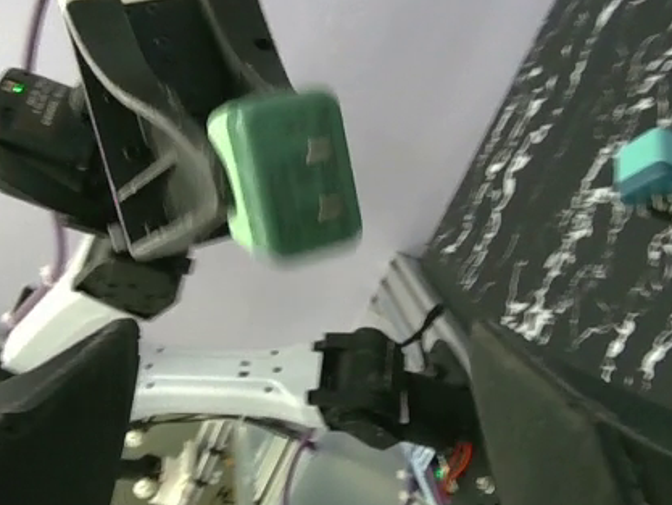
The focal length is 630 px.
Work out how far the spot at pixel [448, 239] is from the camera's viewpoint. 737 mm
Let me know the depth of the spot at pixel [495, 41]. 755 mm
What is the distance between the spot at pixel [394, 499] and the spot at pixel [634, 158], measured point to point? 406 mm
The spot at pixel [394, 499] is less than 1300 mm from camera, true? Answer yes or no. yes
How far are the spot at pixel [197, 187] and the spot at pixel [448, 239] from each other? 570 mm
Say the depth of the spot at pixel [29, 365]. 495 mm
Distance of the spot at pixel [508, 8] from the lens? 745 mm
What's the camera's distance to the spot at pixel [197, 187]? 194 mm
